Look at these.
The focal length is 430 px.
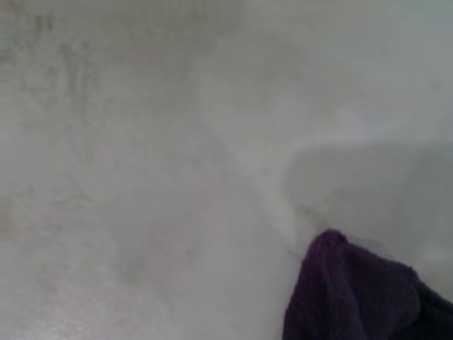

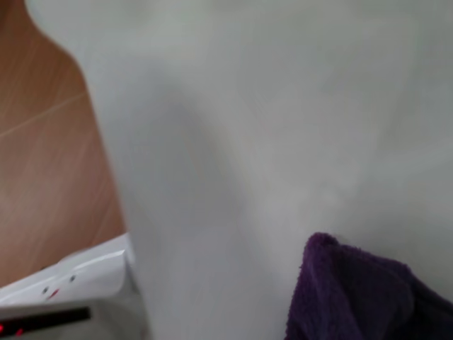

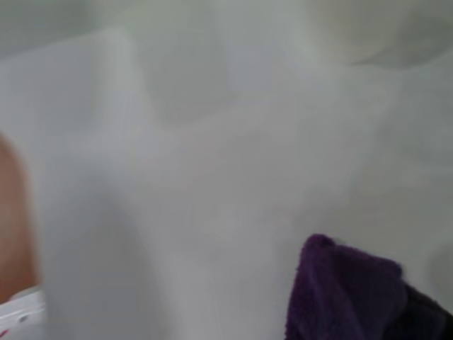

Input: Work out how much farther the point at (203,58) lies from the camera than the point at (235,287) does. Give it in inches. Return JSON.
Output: {"result_in": 1.5}
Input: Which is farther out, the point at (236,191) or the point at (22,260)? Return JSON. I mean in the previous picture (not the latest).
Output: {"result": "point at (22,260)"}
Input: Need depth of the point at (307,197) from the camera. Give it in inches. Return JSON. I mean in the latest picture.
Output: {"result_in": 8.9}
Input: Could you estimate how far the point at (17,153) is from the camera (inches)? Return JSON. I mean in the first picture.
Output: {"result_in": 7.4}
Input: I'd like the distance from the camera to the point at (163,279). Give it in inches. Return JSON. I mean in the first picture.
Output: {"result_in": 7.4}
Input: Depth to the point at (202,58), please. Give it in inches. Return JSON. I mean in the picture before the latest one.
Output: {"result_in": 9.9}
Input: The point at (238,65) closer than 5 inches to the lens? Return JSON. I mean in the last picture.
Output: {"result": false}
